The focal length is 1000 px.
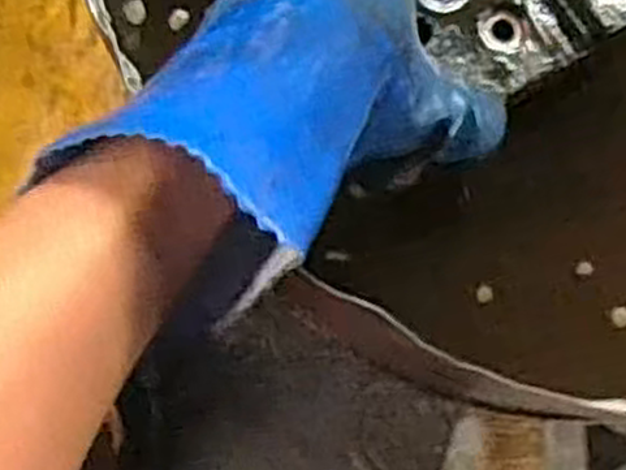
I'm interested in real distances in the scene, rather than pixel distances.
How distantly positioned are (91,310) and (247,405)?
543mm

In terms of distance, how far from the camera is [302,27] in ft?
1.096

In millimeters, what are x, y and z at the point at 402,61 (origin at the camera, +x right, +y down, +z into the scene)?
(30, -60, 366)

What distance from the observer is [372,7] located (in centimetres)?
36.6

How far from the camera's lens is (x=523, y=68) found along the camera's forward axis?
445 mm

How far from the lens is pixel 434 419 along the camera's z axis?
80.5 centimetres

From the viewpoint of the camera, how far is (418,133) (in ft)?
1.242

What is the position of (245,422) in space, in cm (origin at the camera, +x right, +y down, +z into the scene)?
(-5.7, 15.5, 81.2)

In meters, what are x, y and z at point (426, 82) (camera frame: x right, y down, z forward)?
(0.040, -0.055, 0.380)

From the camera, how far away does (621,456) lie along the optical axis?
780 millimetres

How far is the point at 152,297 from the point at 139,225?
2.6 centimetres

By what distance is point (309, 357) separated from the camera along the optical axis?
80.7cm

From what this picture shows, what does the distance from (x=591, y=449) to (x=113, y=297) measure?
57.2 cm

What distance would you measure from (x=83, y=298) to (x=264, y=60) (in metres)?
0.091

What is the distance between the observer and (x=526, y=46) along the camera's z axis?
450 mm

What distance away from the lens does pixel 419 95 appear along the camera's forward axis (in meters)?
0.376
